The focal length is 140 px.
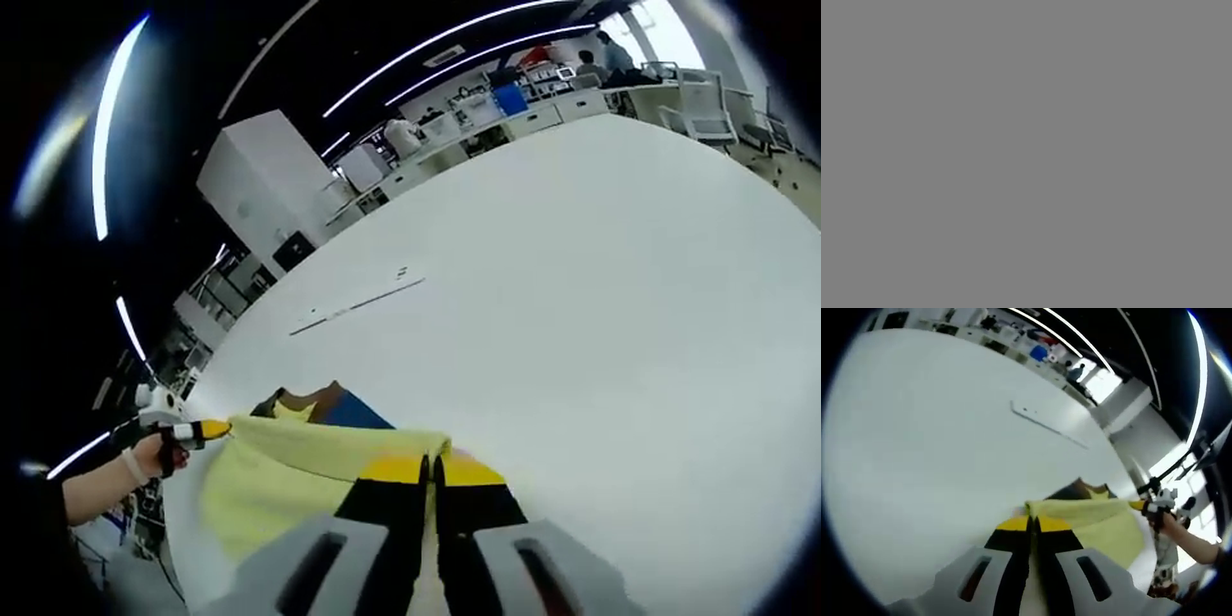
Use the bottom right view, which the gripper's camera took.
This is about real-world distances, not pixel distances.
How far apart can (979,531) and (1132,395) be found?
4.564 metres

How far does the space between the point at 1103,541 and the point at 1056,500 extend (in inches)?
4.11

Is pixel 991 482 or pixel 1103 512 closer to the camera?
pixel 991 482

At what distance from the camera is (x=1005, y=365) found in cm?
45.5

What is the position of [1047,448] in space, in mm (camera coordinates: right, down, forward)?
(28, -17, 241)

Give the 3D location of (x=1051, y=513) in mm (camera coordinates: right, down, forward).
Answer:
(20, 58, 133)

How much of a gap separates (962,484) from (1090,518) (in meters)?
0.169

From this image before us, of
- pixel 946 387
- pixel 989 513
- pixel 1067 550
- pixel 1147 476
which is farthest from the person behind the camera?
pixel 1147 476

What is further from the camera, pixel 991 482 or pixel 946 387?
pixel 946 387

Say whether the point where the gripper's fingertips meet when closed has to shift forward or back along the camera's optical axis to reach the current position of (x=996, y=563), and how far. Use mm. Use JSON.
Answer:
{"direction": "back", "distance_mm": 74}

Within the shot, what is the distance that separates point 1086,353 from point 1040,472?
6689mm

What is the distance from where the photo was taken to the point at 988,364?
1.159 ft

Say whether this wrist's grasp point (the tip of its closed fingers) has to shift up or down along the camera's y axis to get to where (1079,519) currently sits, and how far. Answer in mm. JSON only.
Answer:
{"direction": "down", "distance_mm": 27}

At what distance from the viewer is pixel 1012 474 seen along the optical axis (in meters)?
0.158

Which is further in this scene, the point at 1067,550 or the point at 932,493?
the point at 932,493

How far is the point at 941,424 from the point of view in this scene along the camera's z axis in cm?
13.1

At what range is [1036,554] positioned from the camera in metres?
0.106

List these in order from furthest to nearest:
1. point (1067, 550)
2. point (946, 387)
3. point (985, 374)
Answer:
1. point (985, 374)
2. point (946, 387)
3. point (1067, 550)

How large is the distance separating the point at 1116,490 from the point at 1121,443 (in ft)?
14.572

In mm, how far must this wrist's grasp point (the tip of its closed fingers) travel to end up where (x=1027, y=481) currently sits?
47

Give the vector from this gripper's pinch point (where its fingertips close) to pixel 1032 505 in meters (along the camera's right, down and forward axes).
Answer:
(0.003, -0.005, 0.001)

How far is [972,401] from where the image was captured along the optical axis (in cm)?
19.2

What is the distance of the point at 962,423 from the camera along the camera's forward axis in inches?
6.04

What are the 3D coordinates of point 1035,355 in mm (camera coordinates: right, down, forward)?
(57, -1606, 1677)

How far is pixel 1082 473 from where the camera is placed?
26.7 centimetres

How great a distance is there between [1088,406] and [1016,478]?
2642 millimetres

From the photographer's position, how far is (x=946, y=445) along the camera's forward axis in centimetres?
12.3
